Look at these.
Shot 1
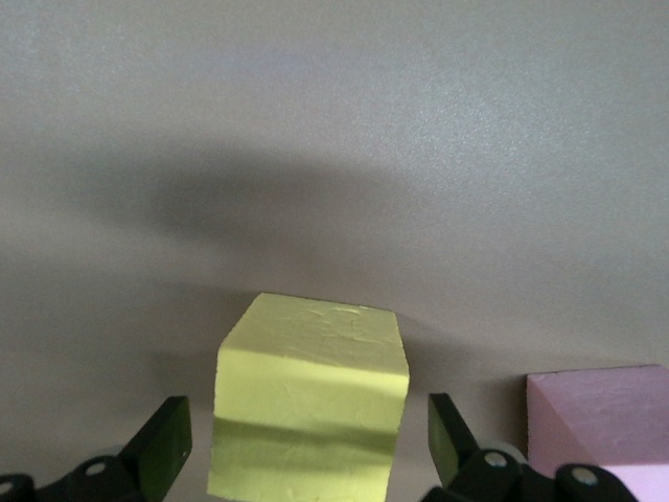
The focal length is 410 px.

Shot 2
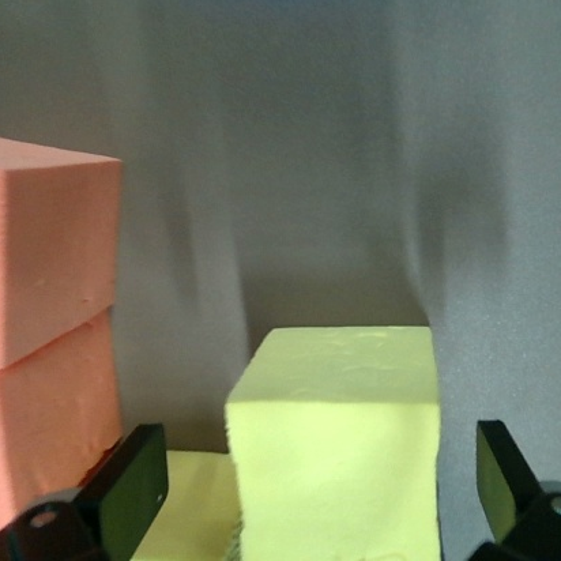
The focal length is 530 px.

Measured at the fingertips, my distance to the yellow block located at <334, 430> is 2.5 centimetres.
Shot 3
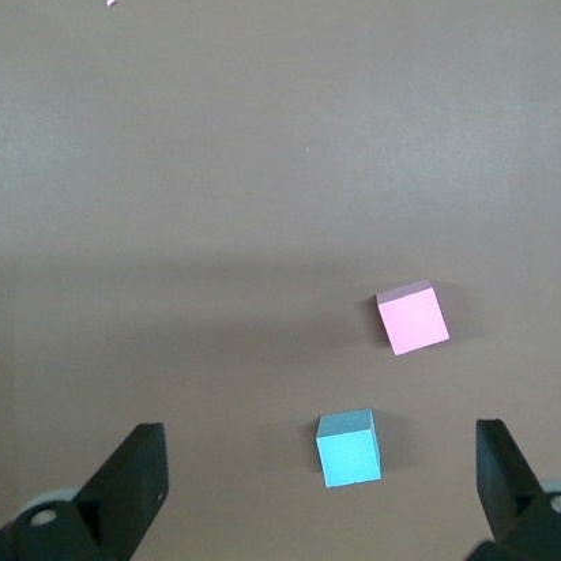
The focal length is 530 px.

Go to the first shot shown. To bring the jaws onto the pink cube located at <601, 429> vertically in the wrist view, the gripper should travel 0.2 centimetres down.
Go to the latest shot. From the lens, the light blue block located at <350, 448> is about 57.0 centimetres away.
